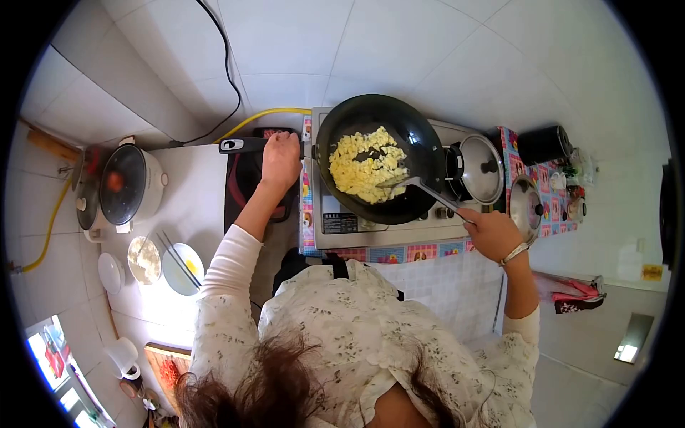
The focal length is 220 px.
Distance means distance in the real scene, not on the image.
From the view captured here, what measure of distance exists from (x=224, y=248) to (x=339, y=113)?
14.36 inches

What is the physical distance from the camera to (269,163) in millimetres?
377

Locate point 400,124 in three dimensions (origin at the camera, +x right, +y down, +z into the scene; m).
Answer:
(0.148, -0.228, 0.510)

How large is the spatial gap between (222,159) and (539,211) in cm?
114.7

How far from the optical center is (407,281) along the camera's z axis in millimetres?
1470

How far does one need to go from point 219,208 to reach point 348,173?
38.0 cm

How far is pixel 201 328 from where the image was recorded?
206 mm

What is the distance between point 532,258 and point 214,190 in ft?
7.025

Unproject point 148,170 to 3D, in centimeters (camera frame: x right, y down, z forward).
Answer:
(-52.3, -12.0, 41.8)

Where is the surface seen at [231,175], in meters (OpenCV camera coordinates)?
(-0.481, -0.171, 0.870)

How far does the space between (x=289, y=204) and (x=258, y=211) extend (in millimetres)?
532

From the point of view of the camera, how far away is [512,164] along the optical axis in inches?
27.30

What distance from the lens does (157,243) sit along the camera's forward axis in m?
0.452

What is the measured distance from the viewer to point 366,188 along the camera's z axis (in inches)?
21.54

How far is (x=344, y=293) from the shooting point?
29.6 centimetres

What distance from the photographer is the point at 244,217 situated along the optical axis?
0.354 metres

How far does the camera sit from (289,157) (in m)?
0.381

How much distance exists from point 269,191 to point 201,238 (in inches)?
14.67
